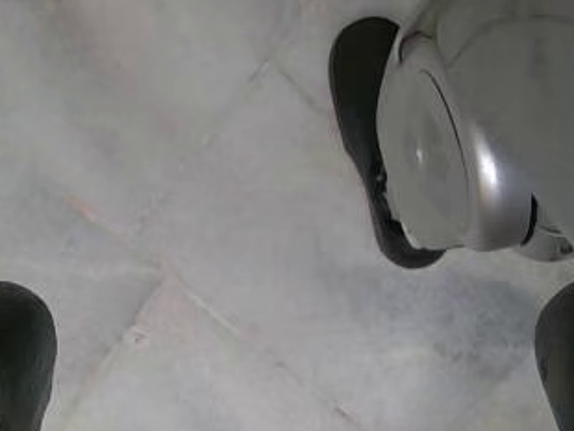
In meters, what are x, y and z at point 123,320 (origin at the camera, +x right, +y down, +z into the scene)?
(-0.135, 0.087, 0.610)

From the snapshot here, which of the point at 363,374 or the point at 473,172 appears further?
the point at 363,374

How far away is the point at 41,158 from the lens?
0.588m

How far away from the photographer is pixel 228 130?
582 mm

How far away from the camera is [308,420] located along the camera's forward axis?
24.40 inches

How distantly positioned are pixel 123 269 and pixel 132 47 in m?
0.173

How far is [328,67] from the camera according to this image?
0.570m

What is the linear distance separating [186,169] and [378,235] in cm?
15.7

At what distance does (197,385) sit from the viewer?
61.8cm

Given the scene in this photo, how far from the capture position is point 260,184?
58.8 centimetres

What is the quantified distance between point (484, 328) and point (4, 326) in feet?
1.820

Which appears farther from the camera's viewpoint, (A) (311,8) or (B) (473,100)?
(A) (311,8)

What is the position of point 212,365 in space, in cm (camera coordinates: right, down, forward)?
(-6.2, 12.4, 61.5)

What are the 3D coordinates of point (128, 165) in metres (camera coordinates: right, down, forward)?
(-0.124, -0.038, 0.588)

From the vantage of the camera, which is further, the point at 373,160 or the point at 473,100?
the point at 373,160

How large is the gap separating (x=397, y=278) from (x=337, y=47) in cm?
18.2

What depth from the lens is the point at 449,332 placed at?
60.4 cm

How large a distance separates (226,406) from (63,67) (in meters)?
0.300

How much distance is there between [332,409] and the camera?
24.32 inches

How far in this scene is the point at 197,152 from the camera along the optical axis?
58.5cm

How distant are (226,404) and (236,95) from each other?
0.252 m
